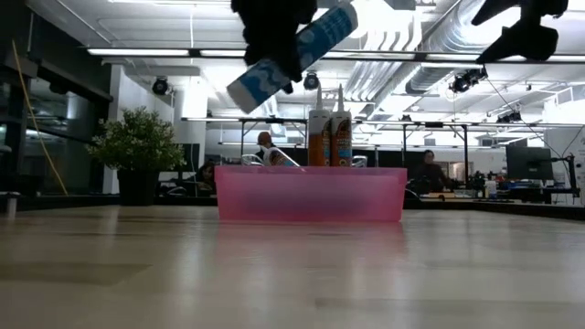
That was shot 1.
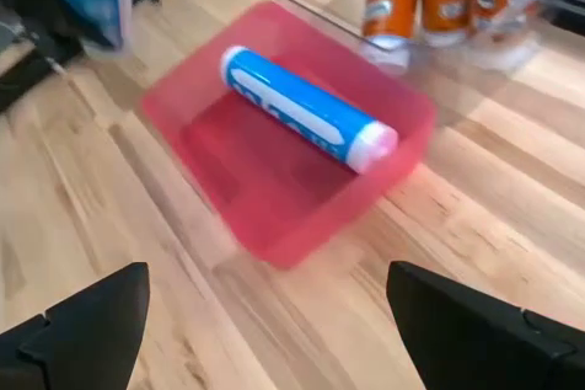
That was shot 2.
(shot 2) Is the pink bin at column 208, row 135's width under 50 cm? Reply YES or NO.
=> YES
